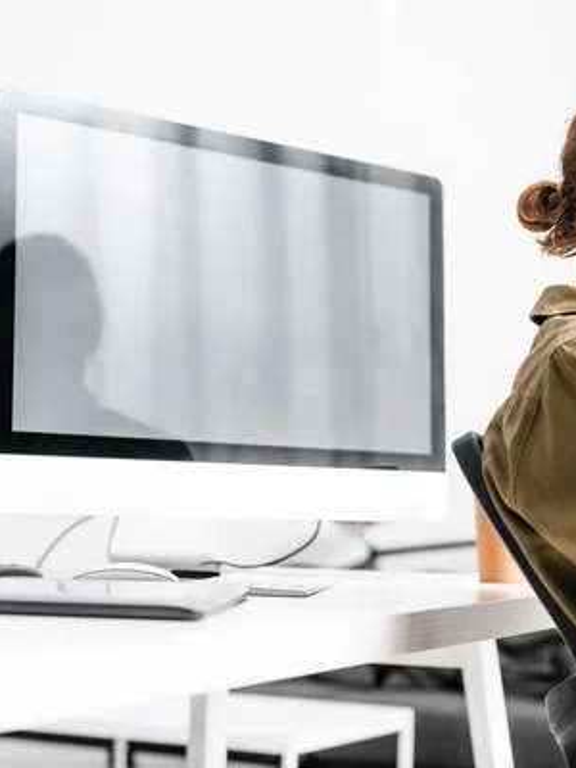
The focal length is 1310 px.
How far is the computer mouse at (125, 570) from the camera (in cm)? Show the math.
Edges: (74, 574), (179, 577)
Physical size ≈ 10.3 cm
Size in the image = √((179 - 74)² + (577 - 574)²) = 105 px
Distance from the camera = focal length × physical size / size in the image = 1310 × 10.3 / 105 = 128.5 cm
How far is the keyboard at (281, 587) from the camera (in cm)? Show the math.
Edges: (245, 583), (330, 586)
Physical size ≈ 8.1 cm
Size in the image = √((330 - 245)² + (586 - 583)²) = 85 px
Distance from the camera = focal length × physical size / size in the image = 1310 × 8.1 / 85 = 124.8 cm
